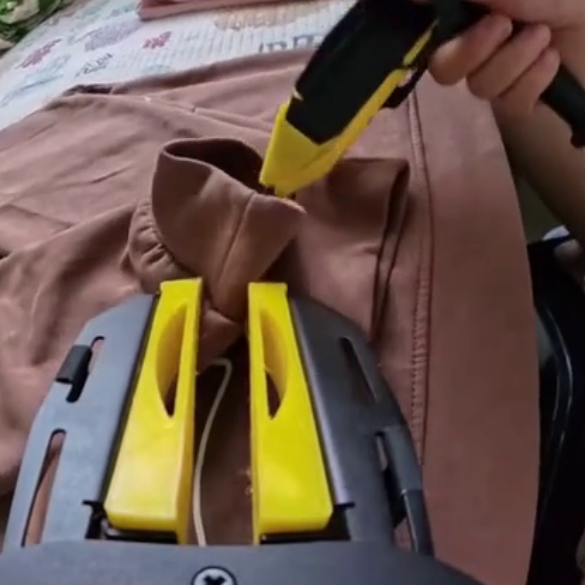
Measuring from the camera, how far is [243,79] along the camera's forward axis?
1.256 feet

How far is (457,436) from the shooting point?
0.185 metres

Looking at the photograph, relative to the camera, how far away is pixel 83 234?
27.8cm

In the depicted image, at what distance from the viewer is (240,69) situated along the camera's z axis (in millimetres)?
408

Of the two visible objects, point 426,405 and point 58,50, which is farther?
point 58,50

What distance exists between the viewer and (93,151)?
0.365 m

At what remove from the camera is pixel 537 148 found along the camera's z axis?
1.117 feet

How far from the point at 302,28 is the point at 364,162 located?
0.336 meters

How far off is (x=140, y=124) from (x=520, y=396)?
399 millimetres

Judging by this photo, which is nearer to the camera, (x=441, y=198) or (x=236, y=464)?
(x=236, y=464)

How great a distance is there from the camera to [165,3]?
2.005 feet

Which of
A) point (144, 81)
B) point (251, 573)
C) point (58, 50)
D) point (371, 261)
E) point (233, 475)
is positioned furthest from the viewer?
point (58, 50)

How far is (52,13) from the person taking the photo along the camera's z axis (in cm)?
108.4

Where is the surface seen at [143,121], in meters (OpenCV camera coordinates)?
(-0.150, -0.177, 0.366)

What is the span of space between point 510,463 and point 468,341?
6.7 cm

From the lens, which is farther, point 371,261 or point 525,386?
point 371,261

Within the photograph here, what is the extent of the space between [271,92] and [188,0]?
0.432m

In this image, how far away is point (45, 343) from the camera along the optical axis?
0.252 meters

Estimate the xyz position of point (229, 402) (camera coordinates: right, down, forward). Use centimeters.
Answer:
(-3.3, 6.0, 20.8)

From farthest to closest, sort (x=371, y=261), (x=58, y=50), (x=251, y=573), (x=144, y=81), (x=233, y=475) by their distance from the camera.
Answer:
(x=58, y=50) → (x=144, y=81) → (x=371, y=261) → (x=233, y=475) → (x=251, y=573)

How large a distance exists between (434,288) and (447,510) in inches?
4.67

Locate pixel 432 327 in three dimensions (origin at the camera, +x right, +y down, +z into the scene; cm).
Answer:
(7.7, 1.9, 21.4)

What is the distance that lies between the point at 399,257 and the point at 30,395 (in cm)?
25.8
